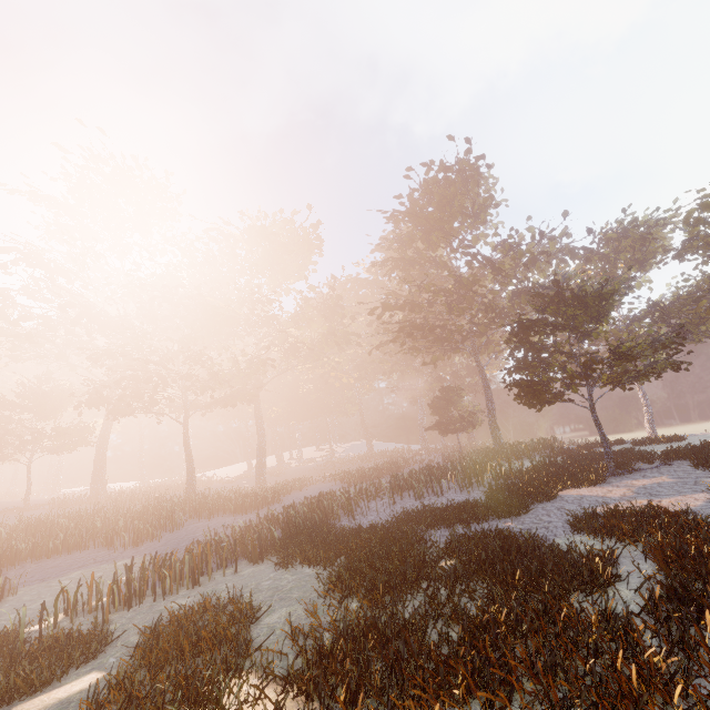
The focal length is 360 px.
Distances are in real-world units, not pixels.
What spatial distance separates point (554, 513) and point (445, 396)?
2753 centimetres

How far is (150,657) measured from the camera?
20.8ft

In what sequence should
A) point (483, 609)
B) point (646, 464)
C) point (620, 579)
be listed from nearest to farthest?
point (483, 609) → point (620, 579) → point (646, 464)

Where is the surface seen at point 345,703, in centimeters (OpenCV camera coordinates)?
(-11, 422, 429)

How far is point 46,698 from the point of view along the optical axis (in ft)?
20.0

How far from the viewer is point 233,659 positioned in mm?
5652

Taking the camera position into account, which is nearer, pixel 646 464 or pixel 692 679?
pixel 692 679

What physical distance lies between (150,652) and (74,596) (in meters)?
5.37

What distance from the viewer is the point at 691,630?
4695 mm

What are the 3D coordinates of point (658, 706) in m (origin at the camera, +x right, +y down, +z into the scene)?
(3.06, 3.54, 3.58)

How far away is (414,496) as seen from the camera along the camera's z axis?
1803cm

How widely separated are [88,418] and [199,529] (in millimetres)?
48560

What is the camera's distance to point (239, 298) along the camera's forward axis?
129 feet

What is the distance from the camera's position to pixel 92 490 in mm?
39938

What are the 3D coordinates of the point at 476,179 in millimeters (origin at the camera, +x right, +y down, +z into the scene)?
(10843, -15695, 31688)

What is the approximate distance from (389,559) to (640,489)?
362 inches

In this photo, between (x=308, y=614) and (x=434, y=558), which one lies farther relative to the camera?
(x=434, y=558)

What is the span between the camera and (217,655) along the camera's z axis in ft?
20.3

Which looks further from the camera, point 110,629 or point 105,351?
point 105,351

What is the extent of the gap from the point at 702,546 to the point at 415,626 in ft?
17.6

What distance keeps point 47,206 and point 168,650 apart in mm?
55707

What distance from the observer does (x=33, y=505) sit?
3594cm

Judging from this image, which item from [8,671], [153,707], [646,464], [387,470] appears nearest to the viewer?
[153,707]
